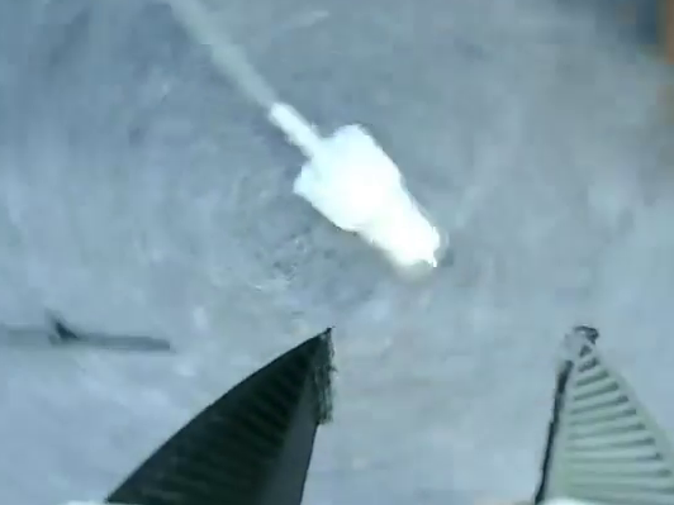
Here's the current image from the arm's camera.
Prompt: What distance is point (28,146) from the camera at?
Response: Depth: 6.3 inches.

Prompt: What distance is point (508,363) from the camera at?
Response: Depth: 7.6 inches.

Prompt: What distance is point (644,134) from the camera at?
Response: Depth: 5.8 inches.

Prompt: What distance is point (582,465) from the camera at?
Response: Depth: 3.3 inches.

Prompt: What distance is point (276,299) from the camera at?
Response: Depth: 7.2 inches.

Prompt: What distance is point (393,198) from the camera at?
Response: Depth: 6.4 inches.

